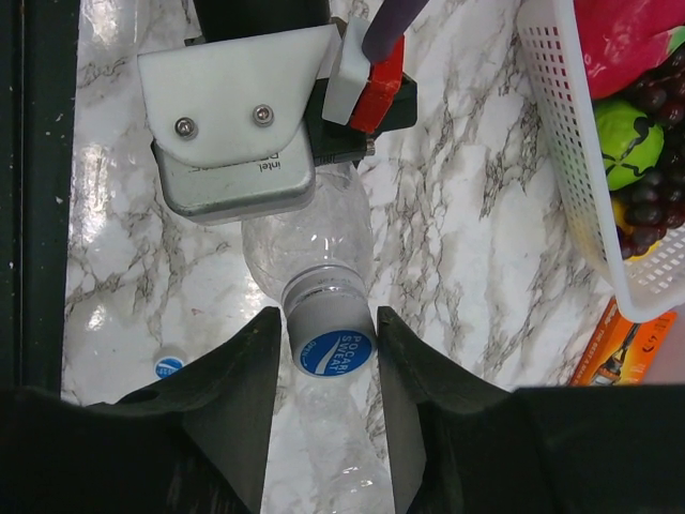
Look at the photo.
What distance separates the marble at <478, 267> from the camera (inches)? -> The depth is 18.4 inches.
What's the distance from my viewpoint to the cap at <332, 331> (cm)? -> Somewhere near 13.3 centimetres.
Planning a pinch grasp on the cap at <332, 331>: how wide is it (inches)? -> I'd estimate 1.1 inches.
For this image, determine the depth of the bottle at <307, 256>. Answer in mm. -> Roughly 155 millimetres from the viewpoint.
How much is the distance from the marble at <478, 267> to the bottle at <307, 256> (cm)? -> It comes to 35.1 centimetres.
